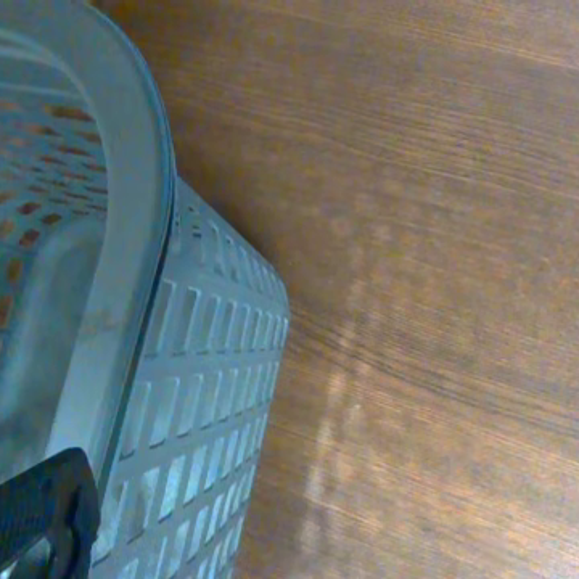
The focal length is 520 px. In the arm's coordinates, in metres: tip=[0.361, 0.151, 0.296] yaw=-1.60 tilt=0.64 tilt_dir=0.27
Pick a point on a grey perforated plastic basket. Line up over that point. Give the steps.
Grey perforated plastic basket: pixel (66, 312)
Going straight down, the gripper lands at: (439, 396)
Gap right in the picture: about -0.305 m
Gap up in the picture: about 0.062 m
Picture right, in the arm's axes = (cos(yaw), sin(yaw)) = (cos(-1.60), sin(-1.60)) = (-0.029, -1.000)
Picture up, in the arm's axes = (-sin(yaw), cos(yaw)) = (1.000, -0.029)
Move = gap right * picture right + gap up * picture up = -0.305 * (-0.029, -1.000) + 0.062 * (1.000, -0.029) = (0.071, 0.303) m
Target = tip + move = (0.361, 0.151) + (0.071, 0.303) = (0.432, 0.454) m
Length of the move = sqrt(0.071^2 + 0.303^2) = 0.311 m
Lined up before the move (within 0.02 m)? 0.311 >= 0.02, so no
